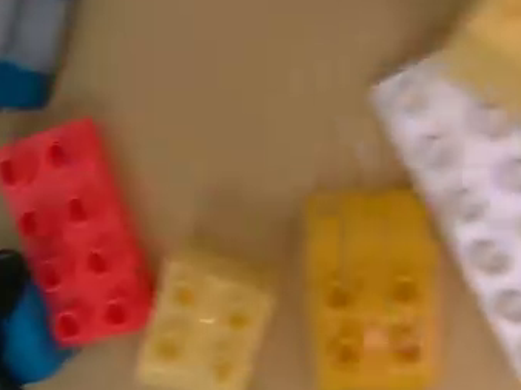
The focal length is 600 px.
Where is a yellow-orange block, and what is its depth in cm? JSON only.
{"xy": [373, 293], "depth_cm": 15.9}
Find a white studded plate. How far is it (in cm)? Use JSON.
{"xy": [504, 219], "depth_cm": 16.1}
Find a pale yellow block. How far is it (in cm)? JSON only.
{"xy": [207, 329], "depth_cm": 16.7}
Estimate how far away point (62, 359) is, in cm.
18.3
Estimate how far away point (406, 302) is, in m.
0.158
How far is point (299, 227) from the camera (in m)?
0.178
